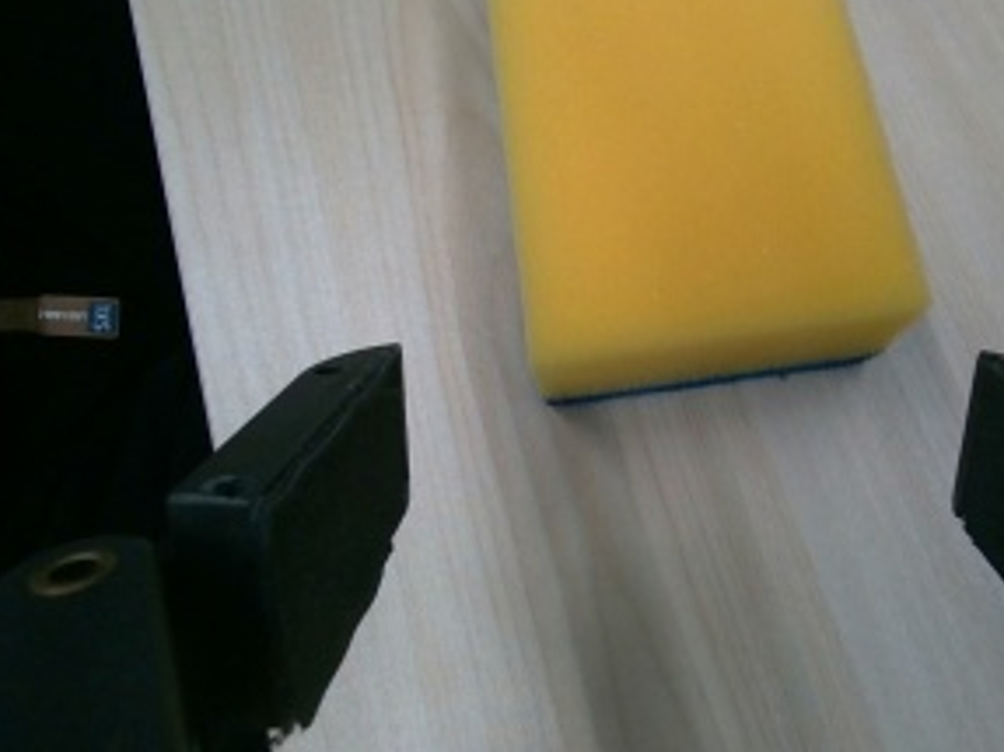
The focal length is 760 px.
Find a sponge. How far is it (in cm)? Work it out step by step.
Position in the image: (718, 250)
Endpoints: (509, 159), (874, 117)
Size in pixels = sqrt((874 - 509)^2 + (159 - 117)^2) = 367 px
True size: about 6.7 cm
Depth = focal length * true size / size in pixels = 760 * 6.7 / 367 = 13.9 cm
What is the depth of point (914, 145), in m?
0.175
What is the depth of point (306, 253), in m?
0.167
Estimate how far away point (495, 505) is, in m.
0.151
